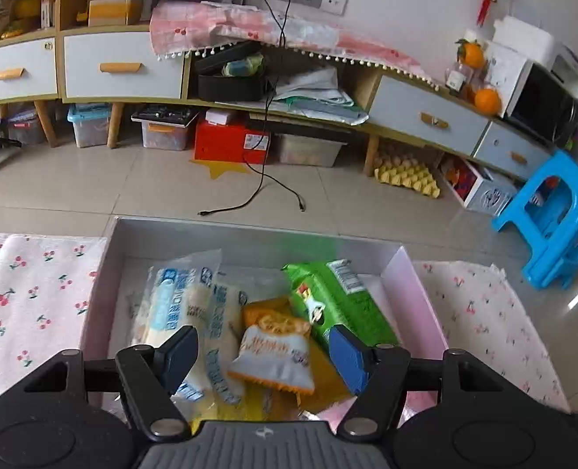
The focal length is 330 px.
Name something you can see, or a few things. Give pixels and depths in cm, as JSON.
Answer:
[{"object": "green packet", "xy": [336, 302], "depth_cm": 21.9}, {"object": "pink box", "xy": [420, 291], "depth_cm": 25.6}, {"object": "orange-and-white biscuit packet", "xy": [273, 350], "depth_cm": 18.4}]

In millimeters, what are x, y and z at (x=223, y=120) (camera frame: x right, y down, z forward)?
(-184, -333, 902)

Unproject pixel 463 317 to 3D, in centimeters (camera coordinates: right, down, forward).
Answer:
(18.7, 8.4, 30.4)

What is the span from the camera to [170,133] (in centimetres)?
91.3

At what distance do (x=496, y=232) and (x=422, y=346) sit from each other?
1.163m

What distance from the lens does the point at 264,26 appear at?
74.5 cm

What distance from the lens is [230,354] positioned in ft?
0.589

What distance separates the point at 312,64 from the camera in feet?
2.983

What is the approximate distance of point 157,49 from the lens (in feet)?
2.293

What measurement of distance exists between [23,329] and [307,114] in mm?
847

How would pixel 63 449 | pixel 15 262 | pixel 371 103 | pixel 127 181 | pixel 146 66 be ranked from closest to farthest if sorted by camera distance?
pixel 63 449
pixel 15 262
pixel 146 66
pixel 127 181
pixel 371 103

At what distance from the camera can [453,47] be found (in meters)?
1.012

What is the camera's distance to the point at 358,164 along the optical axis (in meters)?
1.174

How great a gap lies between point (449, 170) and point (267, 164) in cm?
82.5

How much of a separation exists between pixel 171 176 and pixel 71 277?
701mm

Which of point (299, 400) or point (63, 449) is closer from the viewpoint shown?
point (63, 449)

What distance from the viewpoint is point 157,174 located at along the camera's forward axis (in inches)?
34.11

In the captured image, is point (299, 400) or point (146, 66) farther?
point (146, 66)
